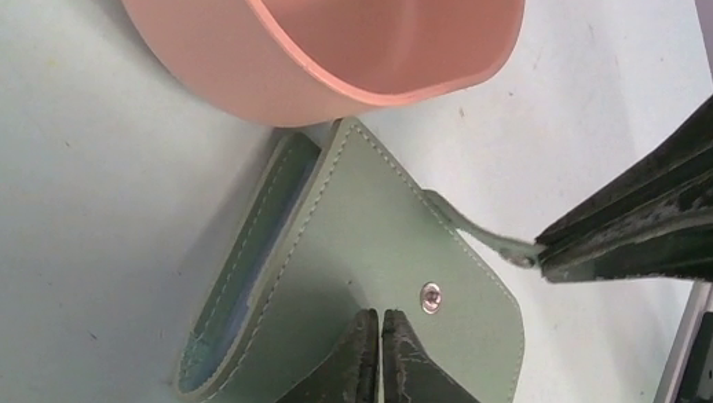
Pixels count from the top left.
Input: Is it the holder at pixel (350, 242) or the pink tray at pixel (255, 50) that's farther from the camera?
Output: The holder
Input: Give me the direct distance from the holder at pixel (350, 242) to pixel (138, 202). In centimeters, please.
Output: Approximately 4.9 cm
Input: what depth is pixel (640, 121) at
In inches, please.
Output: Approximately 13.2 in
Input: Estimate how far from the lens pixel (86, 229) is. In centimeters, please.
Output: Approximately 12.0 cm
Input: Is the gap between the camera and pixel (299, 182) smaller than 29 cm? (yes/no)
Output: Yes
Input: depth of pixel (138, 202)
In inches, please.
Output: Approximately 5.0 in
